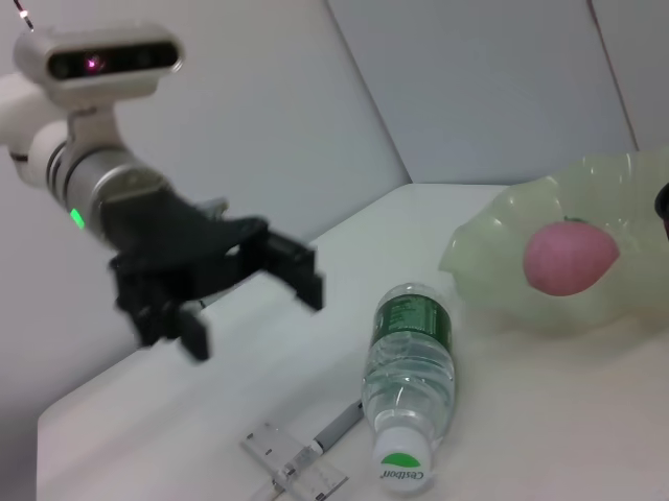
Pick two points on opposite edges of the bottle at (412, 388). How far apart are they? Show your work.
Real span: about 5.7 cm
Opposite edges: (363, 388), (454, 388)
Span in the image = 454 - 363 = 91 px
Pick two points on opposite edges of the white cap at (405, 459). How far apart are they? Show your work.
Real span: about 3.1 cm
Opposite edges: (373, 459), (431, 459)
Span in the image = 431 - 373 = 58 px
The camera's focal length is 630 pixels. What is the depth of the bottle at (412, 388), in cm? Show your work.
Distance from the camera = focal length * real span / span in the image = 630 * 5.7 / 91 = 39.5 cm
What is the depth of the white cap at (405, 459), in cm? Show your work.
Distance from the camera = focal length * real span / span in the image = 630 * 3.1 / 58 = 33.7 cm
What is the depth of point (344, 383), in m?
0.51
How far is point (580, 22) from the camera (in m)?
0.57
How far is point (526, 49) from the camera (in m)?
0.63
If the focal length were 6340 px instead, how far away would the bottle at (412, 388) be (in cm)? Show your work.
Distance from the camera = focal length * real span / span in the image = 6340 * 5.7 / 91 = 397.1 cm
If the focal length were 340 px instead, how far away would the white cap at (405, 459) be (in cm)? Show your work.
Distance from the camera = focal length * real span / span in the image = 340 * 3.1 / 58 = 18.2 cm
